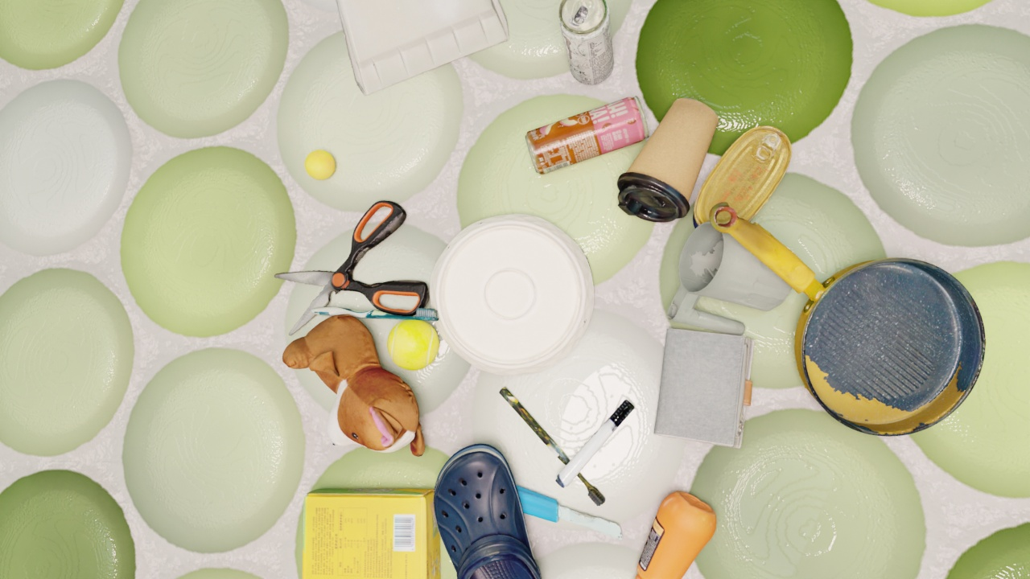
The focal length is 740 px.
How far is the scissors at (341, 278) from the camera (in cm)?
98.0
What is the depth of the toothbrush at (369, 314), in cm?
93.2
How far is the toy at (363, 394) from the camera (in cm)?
89.3
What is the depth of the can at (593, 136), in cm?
92.6
